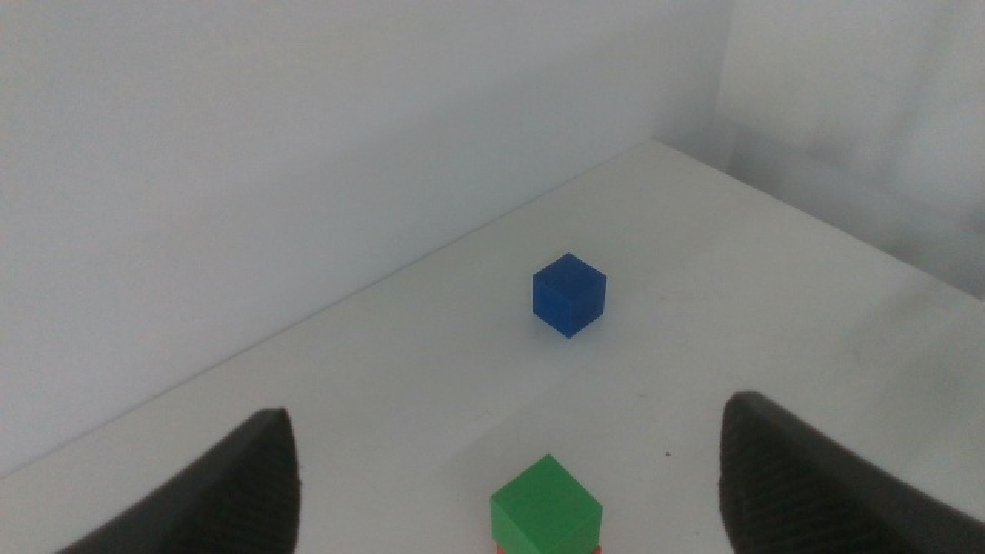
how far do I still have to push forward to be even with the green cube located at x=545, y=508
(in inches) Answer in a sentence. The green cube located at x=545, y=508 lies ahead of the gripper tips, along the gripper axis, by 9.8 in.
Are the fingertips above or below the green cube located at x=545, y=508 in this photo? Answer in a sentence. The fingertips appear above the green cube located at x=545, y=508 in the photo.
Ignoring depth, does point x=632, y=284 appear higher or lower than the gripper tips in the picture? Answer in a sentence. Point x=632, y=284 is higher in the picture.
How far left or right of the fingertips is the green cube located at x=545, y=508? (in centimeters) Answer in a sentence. Measured sideways from the fingers, the position of the green cube located at x=545, y=508 is 2.9 cm to the right.
